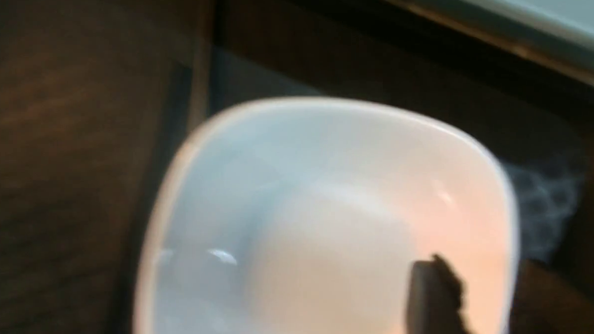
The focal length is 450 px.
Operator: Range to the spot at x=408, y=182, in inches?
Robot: 6.3in
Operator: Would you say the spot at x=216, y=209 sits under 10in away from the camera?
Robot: Yes
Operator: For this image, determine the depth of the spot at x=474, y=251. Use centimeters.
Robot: 16.0cm
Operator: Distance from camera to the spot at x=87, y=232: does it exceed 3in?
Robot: Yes
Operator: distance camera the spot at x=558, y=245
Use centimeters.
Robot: 17.9cm
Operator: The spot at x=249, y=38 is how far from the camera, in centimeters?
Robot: 20.1cm
